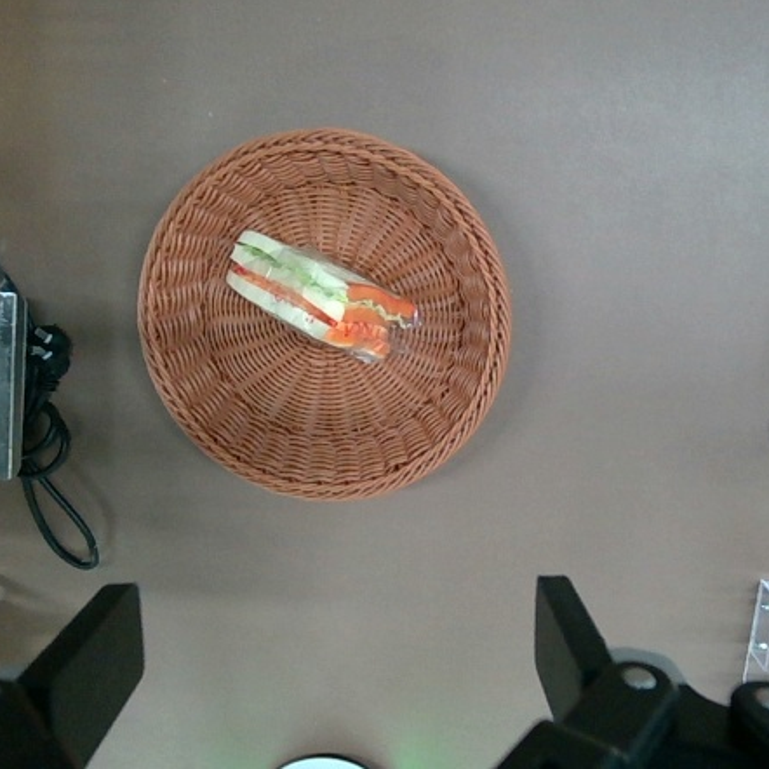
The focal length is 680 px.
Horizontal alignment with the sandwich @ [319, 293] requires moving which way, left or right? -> left
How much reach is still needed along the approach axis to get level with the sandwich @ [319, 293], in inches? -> 13.2
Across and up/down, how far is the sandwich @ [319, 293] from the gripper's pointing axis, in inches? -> 2.7 left / 1.8 up
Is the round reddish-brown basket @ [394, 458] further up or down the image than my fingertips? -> up
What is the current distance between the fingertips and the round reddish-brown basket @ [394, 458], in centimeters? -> 40.7
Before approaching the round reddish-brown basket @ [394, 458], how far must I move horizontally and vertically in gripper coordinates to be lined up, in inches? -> 0.7 left / 3.8 down
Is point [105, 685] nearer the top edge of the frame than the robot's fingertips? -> no
